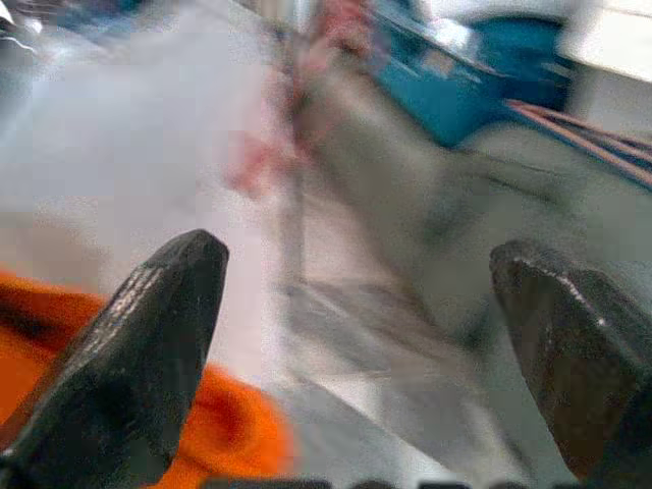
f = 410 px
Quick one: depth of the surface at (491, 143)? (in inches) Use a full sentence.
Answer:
Along the camera's viewing axis, the surface at (491, 143) is 33.0 in out.
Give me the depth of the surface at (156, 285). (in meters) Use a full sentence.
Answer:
The surface at (156, 285) lies at roughly 0.071 m from the camera.
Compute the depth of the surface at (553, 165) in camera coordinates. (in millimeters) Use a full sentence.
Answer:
From where the picture was taken, the surface at (553, 165) is about 772 mm away.
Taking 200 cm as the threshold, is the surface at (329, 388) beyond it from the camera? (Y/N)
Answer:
N
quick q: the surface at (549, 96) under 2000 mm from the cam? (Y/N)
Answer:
Y
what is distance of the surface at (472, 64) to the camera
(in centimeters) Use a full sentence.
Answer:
The surface at (472, 64) has a depth from the camera of 84.1 cm.
